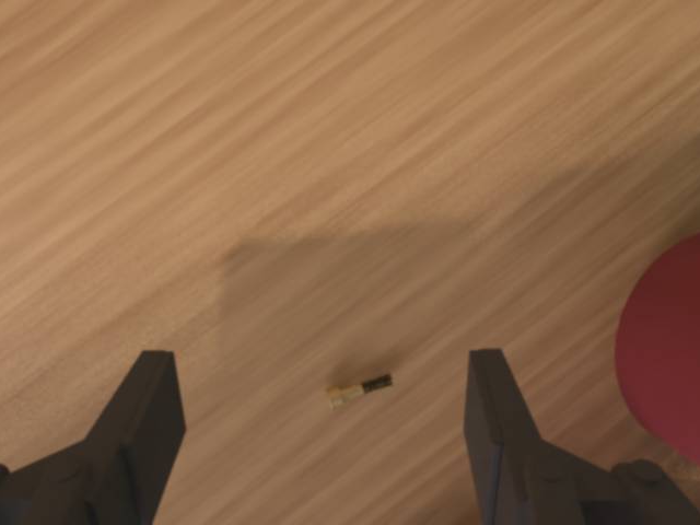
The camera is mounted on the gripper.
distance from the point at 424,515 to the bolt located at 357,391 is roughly 4.7 cm
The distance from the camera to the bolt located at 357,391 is 18.0 cm.
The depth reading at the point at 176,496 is 18.0 cm.
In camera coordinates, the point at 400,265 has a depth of 18.2 cm.
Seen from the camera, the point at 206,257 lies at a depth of 17.2 cm.
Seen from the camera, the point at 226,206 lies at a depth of 17.1 cm.
